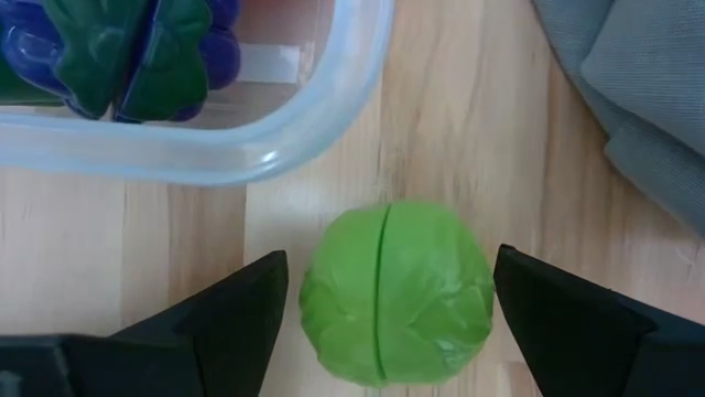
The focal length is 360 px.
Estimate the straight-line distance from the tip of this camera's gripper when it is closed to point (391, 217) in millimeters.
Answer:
26

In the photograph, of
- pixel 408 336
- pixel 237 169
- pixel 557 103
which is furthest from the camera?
pixel 557 103

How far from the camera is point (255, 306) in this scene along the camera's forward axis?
81 millimetres

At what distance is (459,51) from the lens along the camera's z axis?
0.12 meters

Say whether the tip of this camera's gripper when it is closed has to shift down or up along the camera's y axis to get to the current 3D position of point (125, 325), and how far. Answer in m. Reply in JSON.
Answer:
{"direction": "down", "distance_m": 0.024}

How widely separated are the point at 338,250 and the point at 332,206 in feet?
0.11

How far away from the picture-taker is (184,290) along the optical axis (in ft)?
0.40

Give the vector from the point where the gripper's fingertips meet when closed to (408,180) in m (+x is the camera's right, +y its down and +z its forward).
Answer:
(0.007, -0.026, 0.007)

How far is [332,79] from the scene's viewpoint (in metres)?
0.05

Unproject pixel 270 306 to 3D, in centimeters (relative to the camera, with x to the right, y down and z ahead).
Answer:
(-2.2, 2.6, 9.0)

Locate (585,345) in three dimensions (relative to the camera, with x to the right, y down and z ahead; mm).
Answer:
(45, 28, 69)

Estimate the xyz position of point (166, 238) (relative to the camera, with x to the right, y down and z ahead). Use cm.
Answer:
(-6.5, 1.3, 12.2)

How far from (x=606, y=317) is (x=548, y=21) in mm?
91

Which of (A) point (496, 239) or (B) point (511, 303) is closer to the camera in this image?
(B) point (511, 303)

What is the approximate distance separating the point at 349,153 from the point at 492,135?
0.153ft

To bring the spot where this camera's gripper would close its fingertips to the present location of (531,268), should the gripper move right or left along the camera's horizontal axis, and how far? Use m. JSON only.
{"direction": "right", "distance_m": 0.033}

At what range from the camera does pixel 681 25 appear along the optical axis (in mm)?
80

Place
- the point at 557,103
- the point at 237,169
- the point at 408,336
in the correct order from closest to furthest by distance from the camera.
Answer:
the point at 237,169
the point at 408,336
the point at 557,103

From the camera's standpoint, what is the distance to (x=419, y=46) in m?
0.12

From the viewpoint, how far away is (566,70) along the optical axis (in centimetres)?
11.1

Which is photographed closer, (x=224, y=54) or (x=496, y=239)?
(x=224, y=54)

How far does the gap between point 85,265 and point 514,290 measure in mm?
140

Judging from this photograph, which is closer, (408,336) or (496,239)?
(408,336)

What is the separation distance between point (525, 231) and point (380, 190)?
0.161 feet

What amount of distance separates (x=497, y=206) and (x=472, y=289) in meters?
0.04

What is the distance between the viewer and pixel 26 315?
12.5cm

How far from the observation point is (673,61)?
0.269 feet
